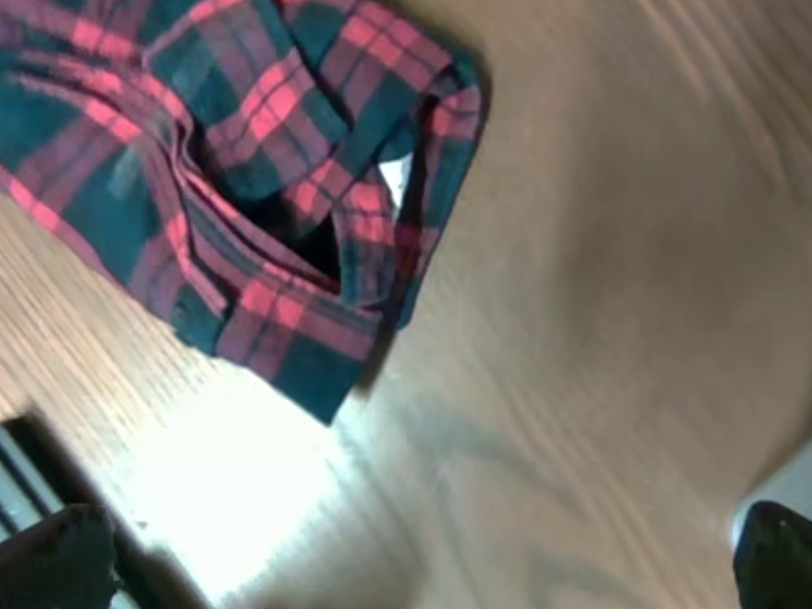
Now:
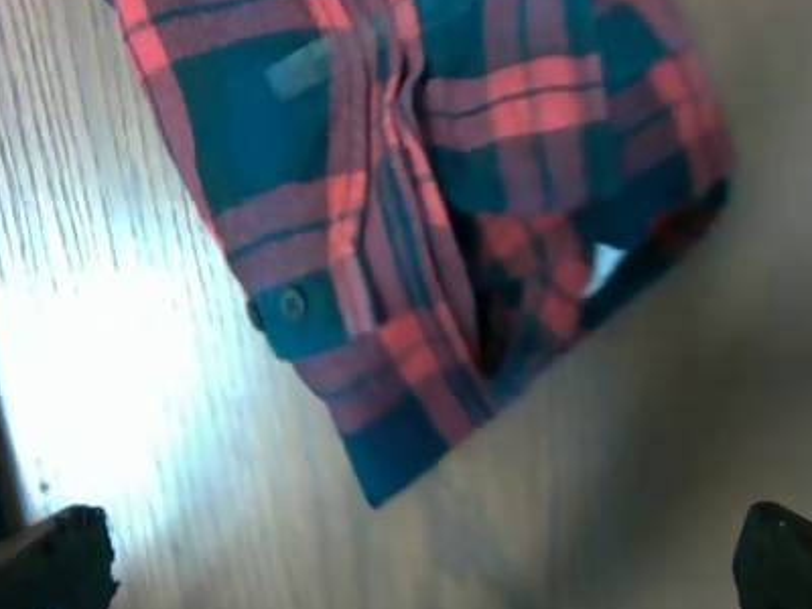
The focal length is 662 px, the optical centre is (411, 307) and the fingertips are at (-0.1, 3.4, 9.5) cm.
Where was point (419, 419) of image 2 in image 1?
[312, 347]
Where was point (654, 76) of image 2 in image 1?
[345, 33]
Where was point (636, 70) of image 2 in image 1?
[330, 38]
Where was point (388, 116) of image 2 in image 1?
[177, 169]
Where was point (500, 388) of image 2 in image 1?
[352, 298]
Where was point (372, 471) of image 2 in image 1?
[309, 400]
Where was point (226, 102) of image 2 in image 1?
[97, 218]
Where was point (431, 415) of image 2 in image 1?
[320, 340]
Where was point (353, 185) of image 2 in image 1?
[179, 223]
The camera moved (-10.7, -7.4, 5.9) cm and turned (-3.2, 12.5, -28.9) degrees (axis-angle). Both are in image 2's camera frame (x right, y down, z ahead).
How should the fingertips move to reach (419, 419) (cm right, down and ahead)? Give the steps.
Match in image 1: (312, 347)
Lens distortion: small
Without the rotation = (312, 347) rotated by (3.2, -12.5, 28.9) degrees = (165, 219)
Shift in x = 165 − 419 = -254 px
Pixels from centre = 165 − 411 = -246 px
Depth = (focal length × move right − pixels from centre × move ahead) / shift = (662 × (-10.7) − (-246) × 5.9) / (-254) = (-7083.4 − (-1451.4)) / (-254) = -5632 / (-254) = 22.2 cm
Right of the camera = (x − centre x) × depth / focal length = (419 − 411) × 22.2 / 662 = 0.3 cm
Down from the camera = (y − centre y) × depth / focal length = (419 − 307) × 22.2 / 662 = 3.8 cm
From the fingertips = (right, down, depth) − fingertips = (0.3, 3.8, 22.2) − (-0.1, 3.4, 9.5) = (0.4, 0.4, 12.7) cm
Would the fingertips close on that exact spot? no
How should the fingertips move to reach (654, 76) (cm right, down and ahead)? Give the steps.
Match in image 1: (345, 33)
Lens distortion: small
Without the rotation = (345, 33) rotated by (3.2, -12.5, 28.9) degrees = (357, -51)
Shift in x = 357 − 654 = -297 px
Pixels from centre = 357 − 411 = -54 px
Depth = (focal length × move right − pixels from centre × move ahead) / shift = (662 × (-10.7) − (-54) × 5.9) / (-297) = (-7083.4 − (-318.6)) / (-297) = -6764.8 / (-297) = 22.8 cm
Right of the camera = (x − centre x) × depth / focal length = (654 − 411) × 22.8 / 662 = 8.4 cm
Down from the camera = (y − centre y) × depth / focal length = (76 − 307) × 22.8 / 662 = -8.0 cm
From the fingertips = (right, down, depth) − fingertips = (8.4, -8.0, 22.8) − (-0.1, 3.4, 9.5) = (8.5, -11.4, 13.3) cm
Would the fingertips close on that exact spot? no
